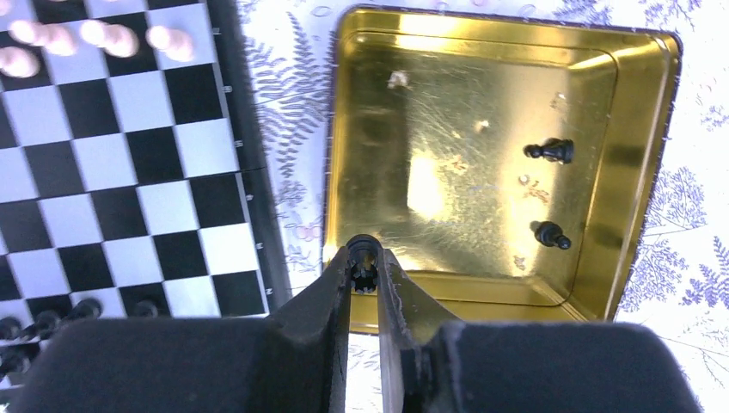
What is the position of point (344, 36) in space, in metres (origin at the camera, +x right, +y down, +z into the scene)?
(-0.011, -0.083, 0.178)

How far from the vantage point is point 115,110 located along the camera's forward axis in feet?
0.712

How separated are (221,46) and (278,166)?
7.6 centimetres

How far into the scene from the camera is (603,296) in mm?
220

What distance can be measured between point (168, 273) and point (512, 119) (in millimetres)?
241

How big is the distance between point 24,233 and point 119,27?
0.476 ft

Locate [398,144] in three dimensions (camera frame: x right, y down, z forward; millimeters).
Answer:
(19, -42, 233)

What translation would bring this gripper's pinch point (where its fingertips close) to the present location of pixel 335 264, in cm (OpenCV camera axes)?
(-1.0, -0.1, -3.0)

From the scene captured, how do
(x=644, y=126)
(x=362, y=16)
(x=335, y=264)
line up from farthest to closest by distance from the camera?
(x=644, y=126), (x=362, y=16), (x=335, y=264)

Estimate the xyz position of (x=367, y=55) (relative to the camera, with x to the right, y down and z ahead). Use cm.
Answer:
(0.0, -9.3, 22.2)

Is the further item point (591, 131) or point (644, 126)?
point (591, 131)

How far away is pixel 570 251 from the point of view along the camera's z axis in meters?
0.250

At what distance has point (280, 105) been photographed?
233 millimetres

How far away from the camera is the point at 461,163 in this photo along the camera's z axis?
0.237 metres

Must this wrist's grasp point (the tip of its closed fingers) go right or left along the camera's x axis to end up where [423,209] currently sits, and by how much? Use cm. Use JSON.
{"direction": "right", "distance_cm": 3.7}

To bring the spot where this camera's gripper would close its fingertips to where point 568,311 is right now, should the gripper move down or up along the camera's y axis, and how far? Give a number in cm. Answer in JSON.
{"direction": "down", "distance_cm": 5.1}

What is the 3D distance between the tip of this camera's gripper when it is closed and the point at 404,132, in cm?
10.9

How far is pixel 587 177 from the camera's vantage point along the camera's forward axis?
0.238 m

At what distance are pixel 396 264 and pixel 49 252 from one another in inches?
9.57

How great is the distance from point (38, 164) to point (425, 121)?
238 millimetres

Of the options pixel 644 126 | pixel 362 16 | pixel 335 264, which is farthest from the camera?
pixel 644 126

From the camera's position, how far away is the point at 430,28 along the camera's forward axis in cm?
19.9

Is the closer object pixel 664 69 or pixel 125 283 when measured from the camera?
pixel 664 69

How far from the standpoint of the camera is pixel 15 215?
231 millimetres

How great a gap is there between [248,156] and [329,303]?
0.159m

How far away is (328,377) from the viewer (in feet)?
0.211

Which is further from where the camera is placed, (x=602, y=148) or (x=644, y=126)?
(x=602, y=148)
